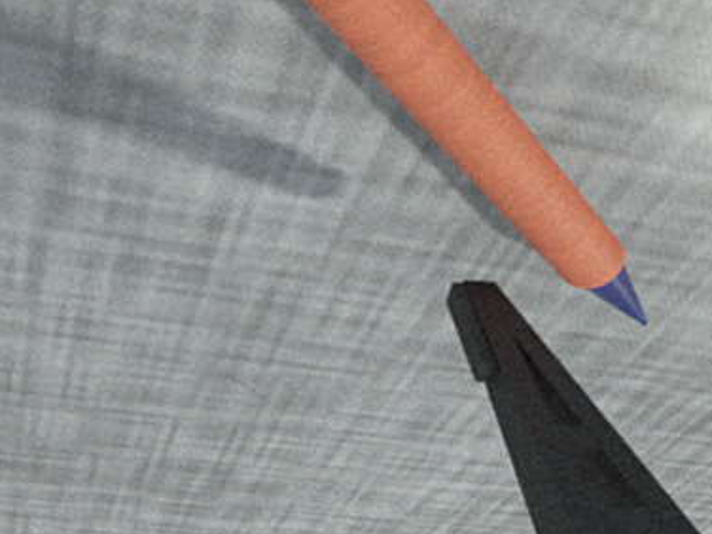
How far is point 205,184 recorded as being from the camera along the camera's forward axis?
0.112 meters

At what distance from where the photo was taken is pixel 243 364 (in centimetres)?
14.6

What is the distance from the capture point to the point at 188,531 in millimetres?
194

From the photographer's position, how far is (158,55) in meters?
0.095

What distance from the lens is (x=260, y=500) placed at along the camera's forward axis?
187 millimetres

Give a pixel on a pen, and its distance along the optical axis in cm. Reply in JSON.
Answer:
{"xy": [364, 0], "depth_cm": 8.4}
